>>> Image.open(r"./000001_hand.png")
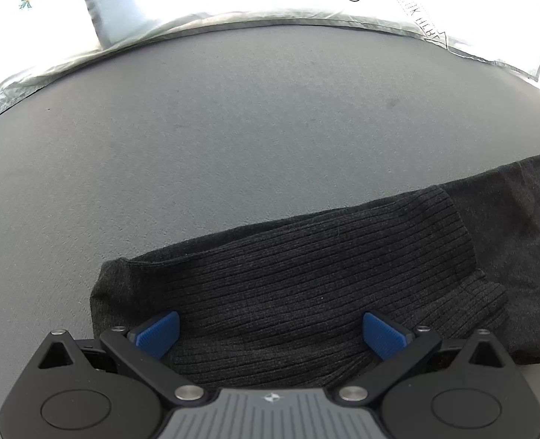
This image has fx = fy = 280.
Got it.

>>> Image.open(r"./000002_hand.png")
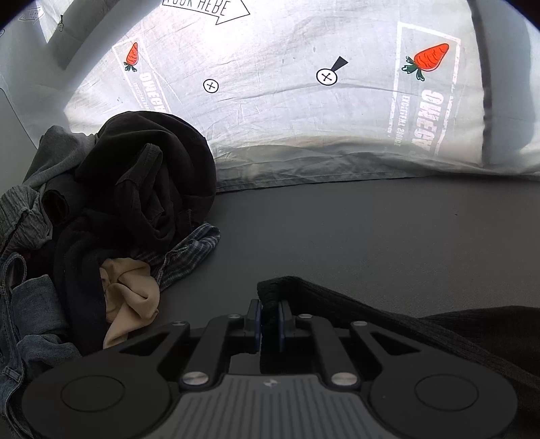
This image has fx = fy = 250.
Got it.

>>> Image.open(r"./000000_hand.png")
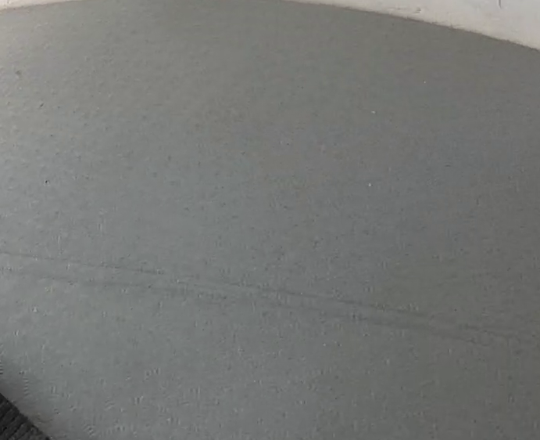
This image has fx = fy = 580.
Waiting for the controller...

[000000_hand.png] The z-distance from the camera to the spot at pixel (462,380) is 7.1 inches.
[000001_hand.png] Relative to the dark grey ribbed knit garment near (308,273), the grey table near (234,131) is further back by 3.1 inches.
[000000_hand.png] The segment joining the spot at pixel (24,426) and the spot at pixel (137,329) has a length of 2.3 inches.
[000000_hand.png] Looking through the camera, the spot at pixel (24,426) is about 8.0 inches away.
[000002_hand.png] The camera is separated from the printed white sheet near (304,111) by 13.6 inches.
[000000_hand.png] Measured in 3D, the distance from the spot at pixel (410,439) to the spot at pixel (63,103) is 11.9 inches.
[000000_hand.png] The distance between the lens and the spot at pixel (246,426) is 7.3 inches.
